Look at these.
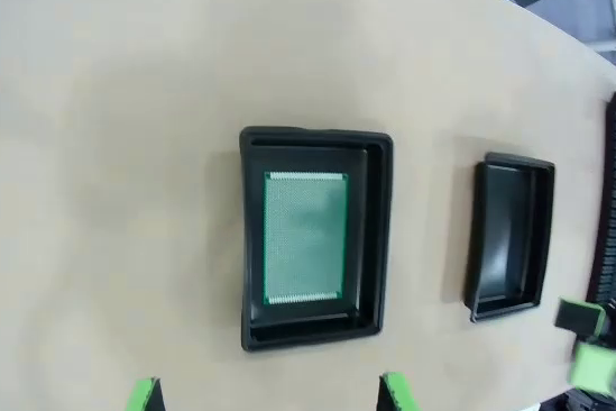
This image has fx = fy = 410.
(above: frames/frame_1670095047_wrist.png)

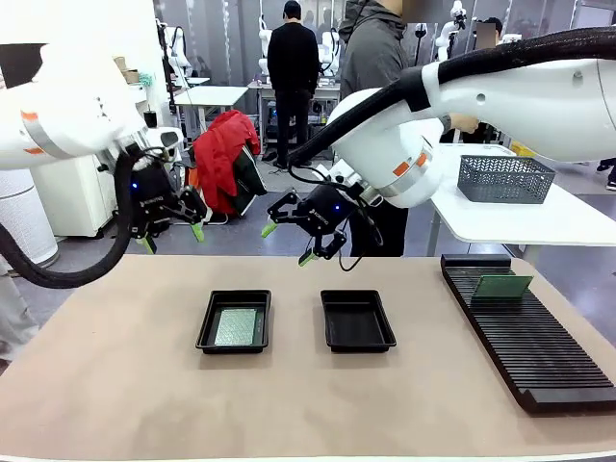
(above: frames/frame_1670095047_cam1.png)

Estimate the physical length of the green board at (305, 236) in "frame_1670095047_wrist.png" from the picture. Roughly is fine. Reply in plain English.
At full length, the green board at (305, 236) in "frame_1670095047_wrist.png" measures close to 12 cm.

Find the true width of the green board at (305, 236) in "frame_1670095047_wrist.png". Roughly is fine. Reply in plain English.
The span of the green board at (305, 236) in "frame_1670095047_wrist.png" from edge to edge is 8 cm.

